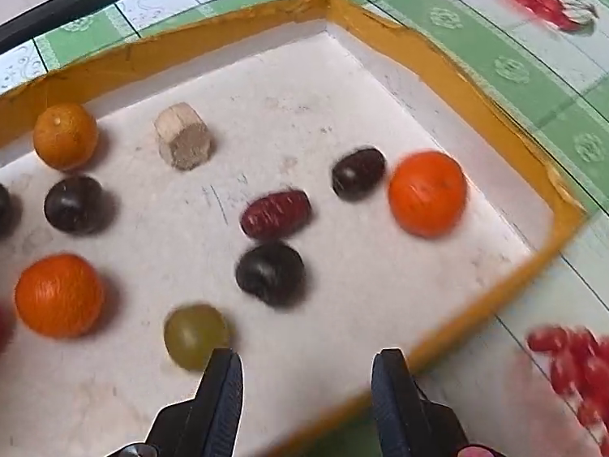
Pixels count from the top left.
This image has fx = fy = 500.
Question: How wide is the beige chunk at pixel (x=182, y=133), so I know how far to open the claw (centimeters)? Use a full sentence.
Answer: The true width of the beige chunk at pixel (x=182, y=133) is 2.3 cm.

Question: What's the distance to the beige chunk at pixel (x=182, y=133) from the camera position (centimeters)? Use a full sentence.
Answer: In camera coordinates, the beige chunk at pixel (x=182, y=133) has a depth of 21.0 cm.

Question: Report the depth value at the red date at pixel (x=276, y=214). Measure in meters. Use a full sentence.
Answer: From the viewpoint of this photo, the red date at pixel (x=276, y=214) is 0.200 m away.

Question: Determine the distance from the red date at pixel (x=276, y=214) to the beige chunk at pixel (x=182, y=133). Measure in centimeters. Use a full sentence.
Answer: The estimated distance from the beige chunk at pixel (x=182, y=133) to the red date at pixel (x=276, y=214) is 5.6 cm.

